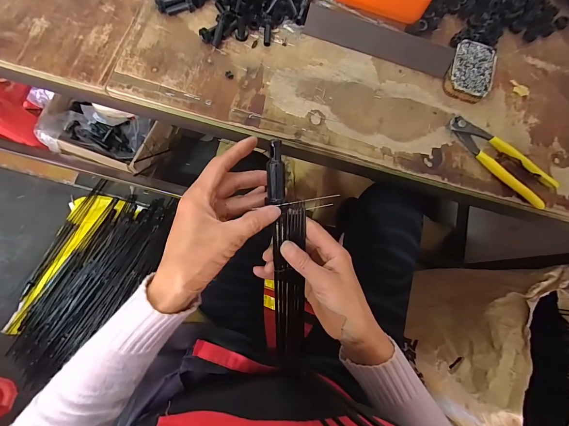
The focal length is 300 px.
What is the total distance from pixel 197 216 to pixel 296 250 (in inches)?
4.37

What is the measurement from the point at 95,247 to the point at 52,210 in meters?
0.21

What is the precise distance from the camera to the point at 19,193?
102.2cm

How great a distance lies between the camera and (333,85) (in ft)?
1.38

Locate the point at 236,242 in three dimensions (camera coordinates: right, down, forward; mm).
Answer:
(-43, 26, 263)

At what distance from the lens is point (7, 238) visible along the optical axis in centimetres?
99.8

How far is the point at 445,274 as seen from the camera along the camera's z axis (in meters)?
0.79

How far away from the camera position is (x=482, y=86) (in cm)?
41.7

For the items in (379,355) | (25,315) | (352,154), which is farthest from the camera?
(25,315)

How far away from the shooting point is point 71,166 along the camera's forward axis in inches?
36.83

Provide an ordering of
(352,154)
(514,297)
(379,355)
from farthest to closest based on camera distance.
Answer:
(514,297), (352,154), (379,355)

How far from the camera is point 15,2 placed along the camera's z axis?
1.301ft

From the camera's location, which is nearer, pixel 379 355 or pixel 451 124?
pixel 379 355

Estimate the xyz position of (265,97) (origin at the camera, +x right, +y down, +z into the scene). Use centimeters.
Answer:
(-2.6, -16.0, 40.7)

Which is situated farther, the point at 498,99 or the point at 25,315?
the point at 25,315

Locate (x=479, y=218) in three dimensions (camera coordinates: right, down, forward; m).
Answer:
(0.594, 0.016, 0.902)

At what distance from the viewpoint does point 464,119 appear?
1.352ft

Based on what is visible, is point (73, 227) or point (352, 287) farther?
point (73, 227)

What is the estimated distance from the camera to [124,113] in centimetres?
93.8

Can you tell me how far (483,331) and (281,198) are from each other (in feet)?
1.64

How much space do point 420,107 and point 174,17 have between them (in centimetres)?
37.2

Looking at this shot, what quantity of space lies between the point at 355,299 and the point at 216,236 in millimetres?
152

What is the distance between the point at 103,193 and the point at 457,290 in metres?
1.13
